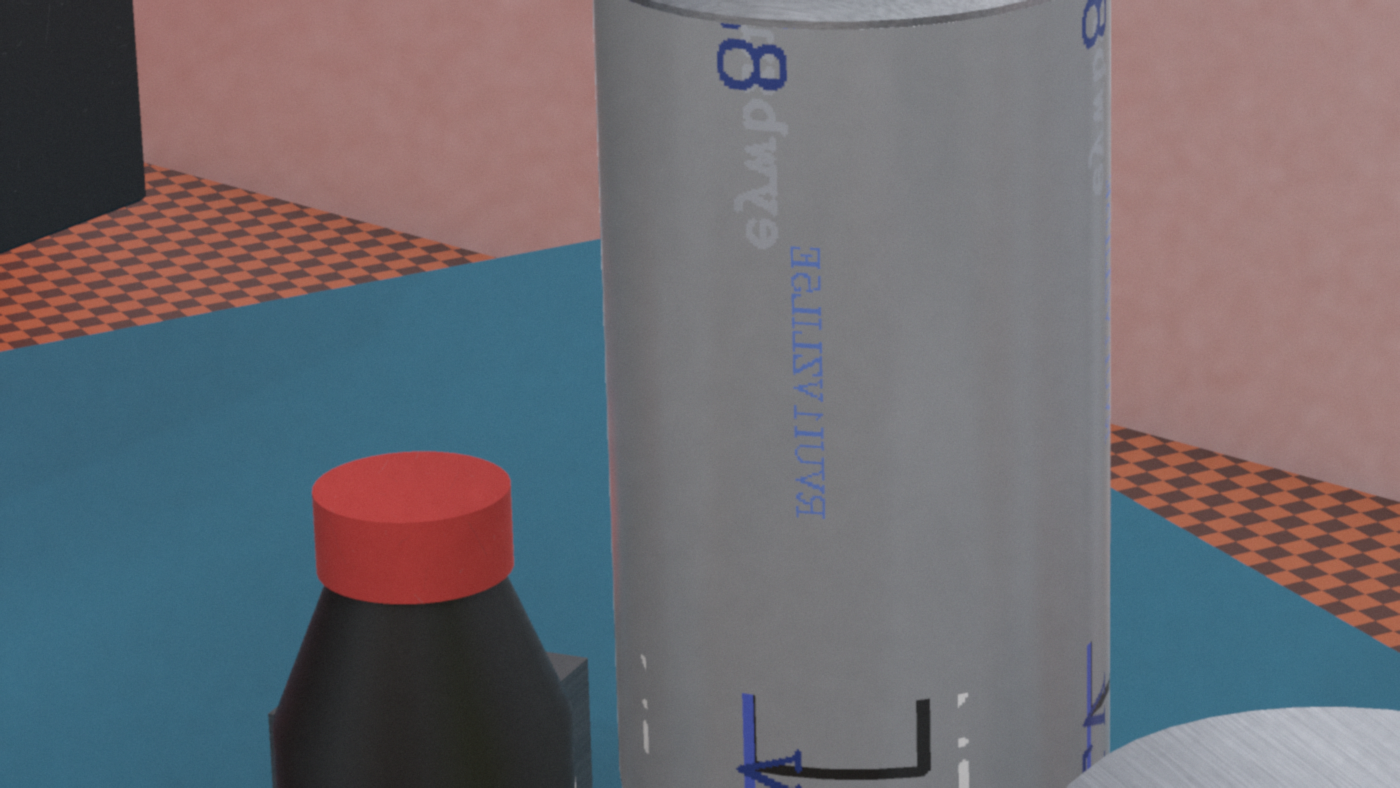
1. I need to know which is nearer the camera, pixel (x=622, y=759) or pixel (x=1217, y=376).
pixel (x=622, y=759)
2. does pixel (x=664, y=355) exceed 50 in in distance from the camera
nope
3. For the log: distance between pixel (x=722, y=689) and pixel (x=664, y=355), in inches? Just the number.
1.8
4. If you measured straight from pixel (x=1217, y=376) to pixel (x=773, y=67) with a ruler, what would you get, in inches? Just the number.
123.9
